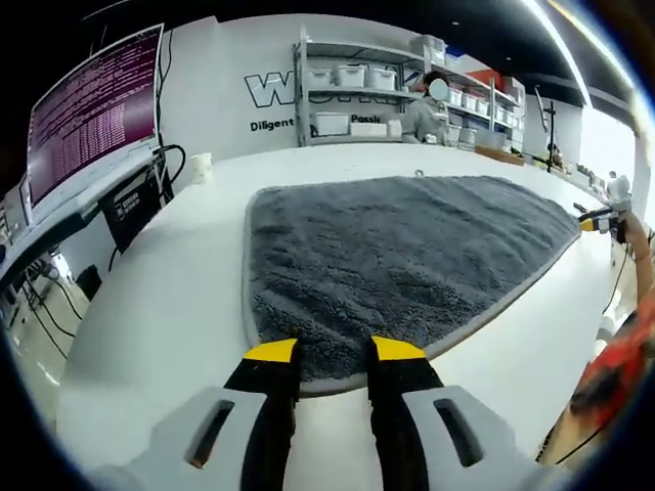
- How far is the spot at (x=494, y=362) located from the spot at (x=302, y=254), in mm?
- 181 millimetres
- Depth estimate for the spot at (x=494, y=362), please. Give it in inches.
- 3.7 inches
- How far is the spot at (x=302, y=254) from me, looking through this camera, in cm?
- 19.8 centimetres
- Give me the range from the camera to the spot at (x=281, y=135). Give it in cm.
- 238.0 centimetres
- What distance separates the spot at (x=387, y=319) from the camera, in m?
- 0.133 metres
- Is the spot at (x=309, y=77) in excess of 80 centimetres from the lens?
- Yep
